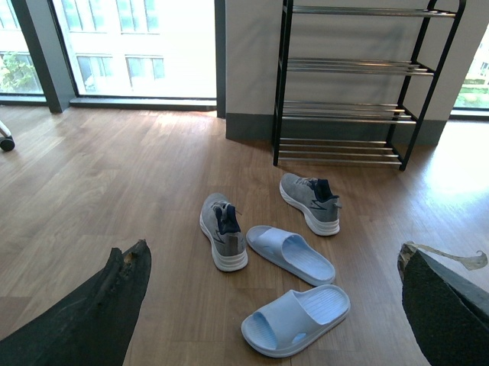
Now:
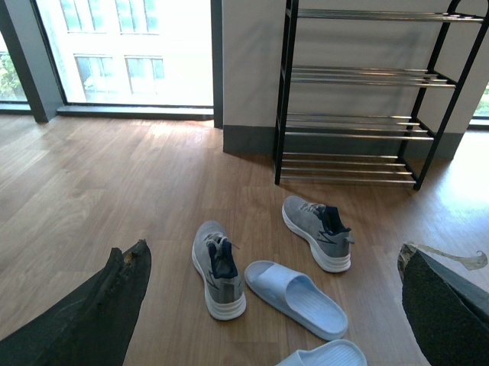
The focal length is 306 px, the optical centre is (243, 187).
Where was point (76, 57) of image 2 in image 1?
[78, 57]
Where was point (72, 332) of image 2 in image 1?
on the gripper
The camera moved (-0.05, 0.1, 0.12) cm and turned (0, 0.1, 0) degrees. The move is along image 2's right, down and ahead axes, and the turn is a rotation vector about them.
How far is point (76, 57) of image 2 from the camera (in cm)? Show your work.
Match in image 1: (78, 57)
Lens distortion: small
Corrected for the turn = (78, 57) rotated by (0, -0.1, 0) degrees = (77, 57)
Parallax in x = 77 − 76 = 1 px, too small to triangulate
Depth ≈ 169.3 cm
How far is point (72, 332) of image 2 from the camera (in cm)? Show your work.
Match in image 1: it moves with the camera, so can't triangulate
Depth ≈ 6.3 cm
